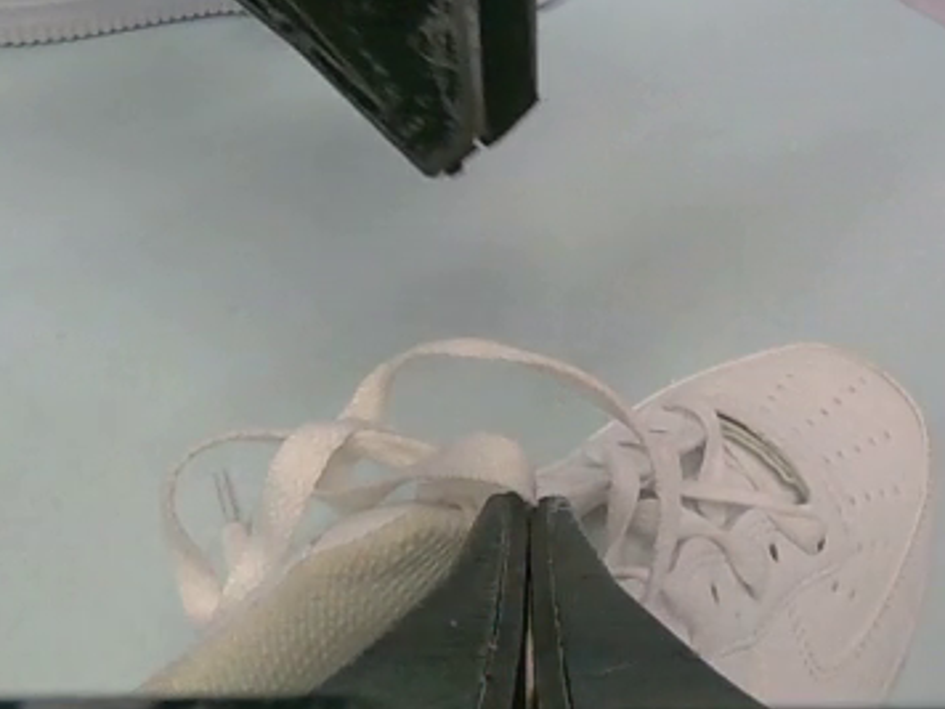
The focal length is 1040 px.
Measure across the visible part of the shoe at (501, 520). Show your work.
Physical span ≈ 19.4 cm
Edges: (163, 514), (930, 528)
Span in the image = √((930 − 163)² + (528 − 514)²) = 767 px
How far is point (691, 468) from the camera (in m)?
0.218
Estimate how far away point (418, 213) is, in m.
0.369
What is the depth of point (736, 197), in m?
0.406
